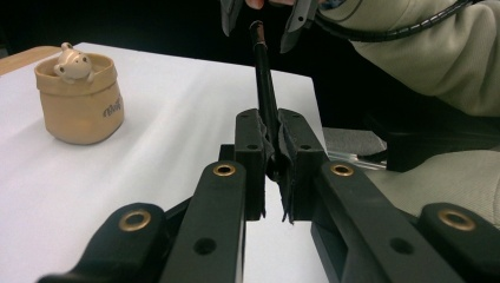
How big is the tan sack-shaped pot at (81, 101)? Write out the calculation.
Physical size ≈ 9.6 cm
Edge pixels: (71, 55), (90, 142)
Apparent size = √((90 − 71)² + (142 − 55)²) = 89 px
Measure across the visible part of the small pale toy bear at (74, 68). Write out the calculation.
Physical size ≈ 3.2 cm
Edge pixels: (70, 83), (80, 52)
Apparent size = √((80 − 70)² + (83 − 52)²) = 33 px
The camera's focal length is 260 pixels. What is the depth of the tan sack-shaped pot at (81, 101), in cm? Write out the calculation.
Depth = focal length × physical size ÷ apparent size = 260 × 9.6 ÷ 89 = 28.0 cm
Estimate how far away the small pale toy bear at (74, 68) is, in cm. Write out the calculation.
Depth = focal length × physical size ÷ apparent size = 260 × 3.2 ÷ 33 = 25.2 cm
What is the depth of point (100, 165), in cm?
26.9
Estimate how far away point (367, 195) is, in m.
0.067
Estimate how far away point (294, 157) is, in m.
0.084
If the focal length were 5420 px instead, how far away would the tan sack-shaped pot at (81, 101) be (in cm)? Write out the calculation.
Depth = focal length × physical size ÷ apparent size = 5420 × 9.6 ÷ 89 = 584.6 cm
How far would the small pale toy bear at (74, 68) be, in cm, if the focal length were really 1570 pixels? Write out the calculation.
Depth = focal length × physical size ÷ apparent size = 1570 × 3.2 ÷ 33 = 152.2 cm
